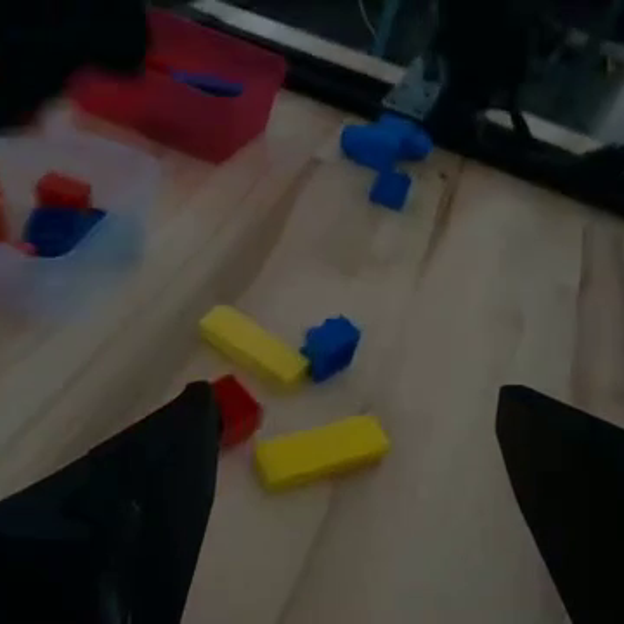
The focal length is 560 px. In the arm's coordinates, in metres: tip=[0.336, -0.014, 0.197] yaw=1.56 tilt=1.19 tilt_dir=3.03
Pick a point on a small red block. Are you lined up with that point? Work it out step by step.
Small red block: pixel (234, 411)
Going straight down, the gripper lands: below the picture
Offset right in the picture ≈ -0.016 m
Offset up in the picture ≈ 0.126 m
Picture right, in the arm's axes = (cos(yaw), sin(yaw)) = (cos(1.56), sin(1.56)) = (0.011, 1.000)
Picture up, in the arm's axes = (-sin(yaw), cos(yaw)) = (-1.000, 0.011)
Move = offset right × picture right + offset up × picture up = -0.016 × (0.011, 1.000) + 0.126 × (-1.000, 0.011) = (-0.126, -0.015) m
Target = tip + move = (0.336, -0.014) + (-0.126, -0.015) = (0.210, -0.029) m
Length of the move = √((-0.126)² + (-0.015)²) = 0.127 m
Lined up (within 0.02 m)? 0.127 ≥ 0.02, so no
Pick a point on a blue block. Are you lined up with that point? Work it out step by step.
Blue block: pixel (330, 344)
Going straight down, the gripper lands: below the picture
Offset right in the picture ≈ 0.035 m
Offset up in the picture ≈ 0.177 m
Picture right, in the arm's axes = (cos(yaw), sin(yaw)) = (cos(1.56), sin(1.56)) = (0.011, 1.000)
Picture up, in the arm's axes = (-sin(yaw), cos(yaw)) = (-1.000, 0.011)
Move = offset right × picture right + offset up × picture up = 0.035 × (0.011, 1.000) + 0.177 × (-1.000, 0.011) = (-0.177, 0.037) m
Target = tip + move = (0.336, -0.014) + (-0.177, 0.037) = (0.159, 0.023) m
Length of the move = √((-0.177)² + 0.037²) = 0.181 m
Lined up (within 0.02 m)? 0.181 ≥ 0.02, so no
